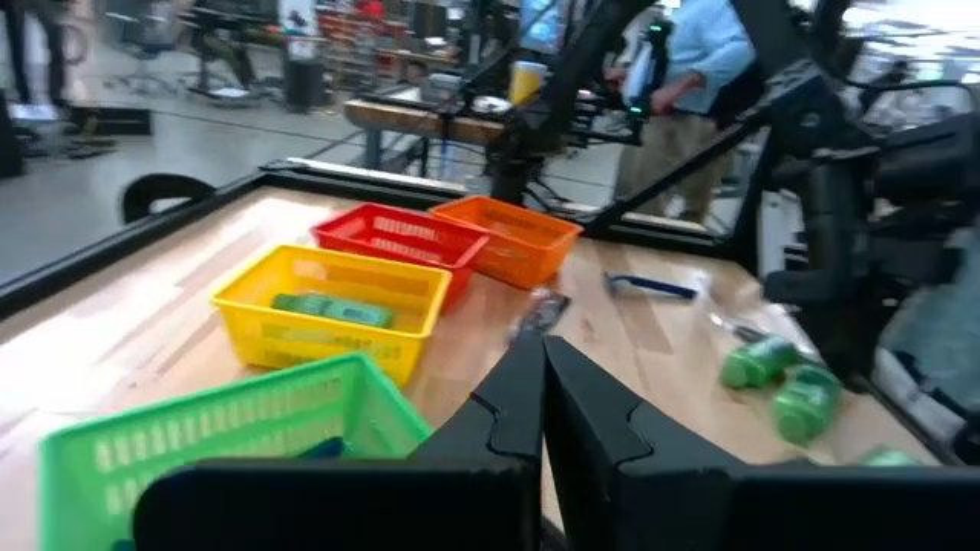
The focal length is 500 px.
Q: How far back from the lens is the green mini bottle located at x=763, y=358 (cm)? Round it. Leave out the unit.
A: 48
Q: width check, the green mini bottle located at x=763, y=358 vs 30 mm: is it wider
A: Yes
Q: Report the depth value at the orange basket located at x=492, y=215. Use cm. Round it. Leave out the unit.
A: 74
